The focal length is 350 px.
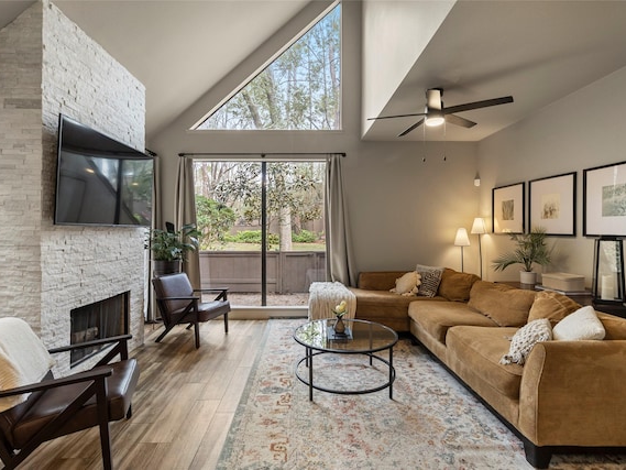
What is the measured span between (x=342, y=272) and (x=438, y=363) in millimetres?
2024

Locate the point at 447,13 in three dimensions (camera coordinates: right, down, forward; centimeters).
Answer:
(84, -138, 221)

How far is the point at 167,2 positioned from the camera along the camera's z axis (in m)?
3.18

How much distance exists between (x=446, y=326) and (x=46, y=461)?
123 inches

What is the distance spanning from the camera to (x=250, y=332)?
179 inches

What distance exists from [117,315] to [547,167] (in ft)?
16.3

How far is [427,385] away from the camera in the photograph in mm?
3019

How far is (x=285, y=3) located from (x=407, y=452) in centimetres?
513

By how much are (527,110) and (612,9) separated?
1.98 m

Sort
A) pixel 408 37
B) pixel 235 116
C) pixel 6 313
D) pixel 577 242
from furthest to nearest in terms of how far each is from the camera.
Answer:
pixel 235 116 → pixel 577 242 → pixel 408 37 → pixel 6 313

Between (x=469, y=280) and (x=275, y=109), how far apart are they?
3669 mm

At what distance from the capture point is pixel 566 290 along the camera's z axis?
3.26 meters

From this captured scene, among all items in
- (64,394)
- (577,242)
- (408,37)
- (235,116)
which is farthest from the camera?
(235,116)

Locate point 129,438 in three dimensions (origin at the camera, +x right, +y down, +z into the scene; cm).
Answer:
(-117, 130, 221)

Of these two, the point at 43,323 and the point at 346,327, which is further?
the point at 346,327

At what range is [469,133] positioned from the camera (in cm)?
496

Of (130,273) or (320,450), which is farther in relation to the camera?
(130,273)

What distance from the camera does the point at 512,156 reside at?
459 cm

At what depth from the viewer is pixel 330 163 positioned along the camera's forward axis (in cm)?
533

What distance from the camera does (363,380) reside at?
10.1ft

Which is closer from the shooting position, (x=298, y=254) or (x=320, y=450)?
(x=320, y=450)

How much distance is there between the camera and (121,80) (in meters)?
3.60

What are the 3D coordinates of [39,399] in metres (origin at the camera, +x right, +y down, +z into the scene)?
(-1.55, 0.93, 1.95)
